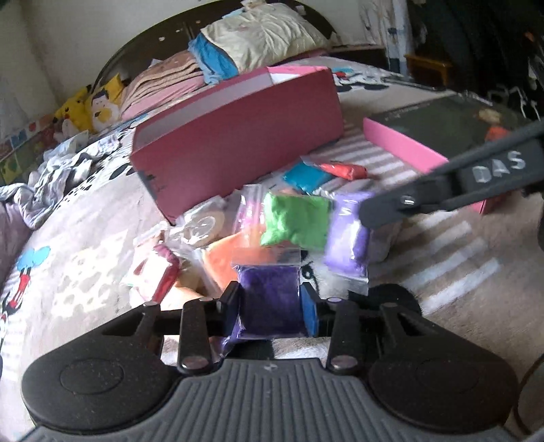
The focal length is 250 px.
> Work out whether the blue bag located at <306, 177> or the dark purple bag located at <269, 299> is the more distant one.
the blue bag
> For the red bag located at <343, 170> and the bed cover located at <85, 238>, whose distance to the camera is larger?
the bed cover
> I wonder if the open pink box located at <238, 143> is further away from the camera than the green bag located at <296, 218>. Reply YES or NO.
YES
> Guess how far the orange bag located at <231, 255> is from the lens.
around 19.5 centimetres
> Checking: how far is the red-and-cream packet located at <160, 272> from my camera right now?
around 19.7 centimetres
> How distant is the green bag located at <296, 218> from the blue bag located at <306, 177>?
around 7.9 centimetres
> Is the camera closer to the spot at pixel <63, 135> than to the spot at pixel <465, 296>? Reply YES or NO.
NO
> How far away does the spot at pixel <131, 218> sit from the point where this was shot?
around 34.8 centimetres
